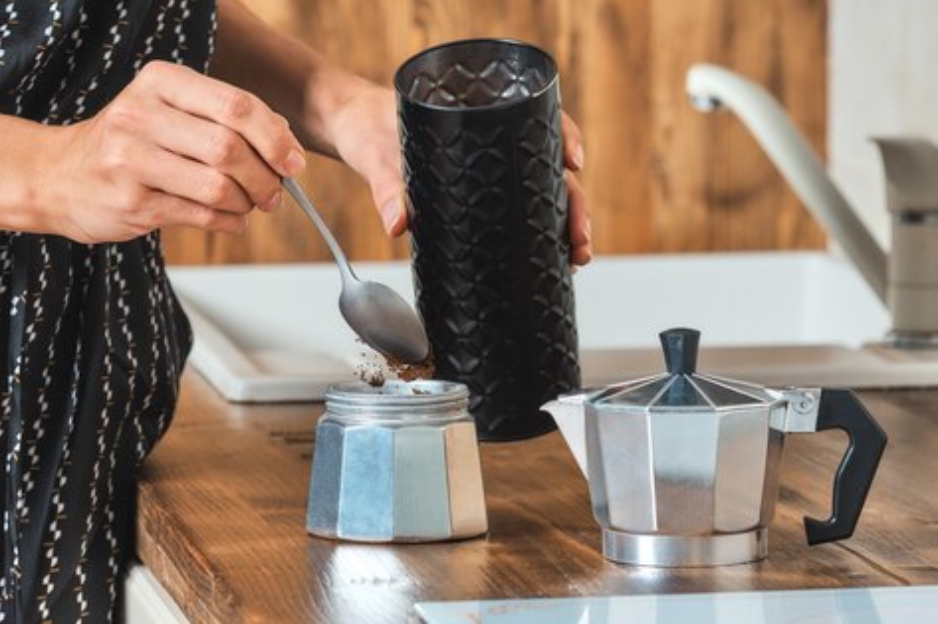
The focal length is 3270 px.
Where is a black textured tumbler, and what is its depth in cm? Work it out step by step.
Pixel: (490, 226)
Edges: (470, 40), (514, 436)
Span in pixels = sqrt((514 - 470)^2 + (436 - 40)^2) = 398 px
Physical span ≈ 20.9 cm
Distance from the camera = focal length * physical span / span in pixels = 3270 * 20.9 / 398 = 171.7 cm
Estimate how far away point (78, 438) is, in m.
1.758
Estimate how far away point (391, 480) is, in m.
1.594
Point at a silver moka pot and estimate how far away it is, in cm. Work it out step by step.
Pixel: (706, 460)
Edges: (576, 456), (881, 456)
Span in pixels = 881 - 576 = 305 px
Physical span ≈ 14.3 cm
Distance from the camera = focal length * physical span / span in pixels = 3270 * 14.3 / 305 = 153.3 cm
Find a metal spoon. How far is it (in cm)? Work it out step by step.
Pixel: (369, 300)
Edges: (284, 179), (415, 361)
Span in pixels = sqrt((415 - 284)^2 + (361 - 179)^2) = 224 px
Physical span ≈ 11.5 cm
Distance from the camera = focal length * physical span / span in pixels = 3270 * 11.5 / 224 = 167.9 cm
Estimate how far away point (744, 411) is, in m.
1.513
